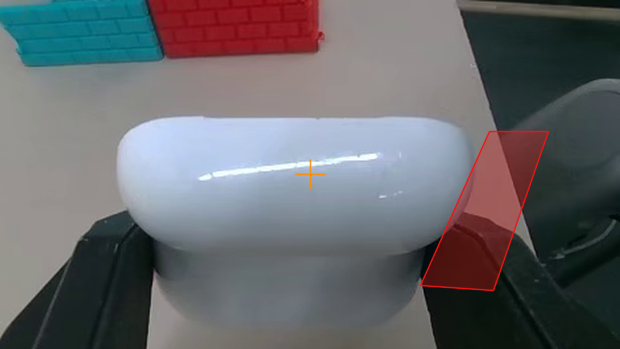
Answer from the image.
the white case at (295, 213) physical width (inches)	1.8
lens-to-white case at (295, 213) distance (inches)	2.9
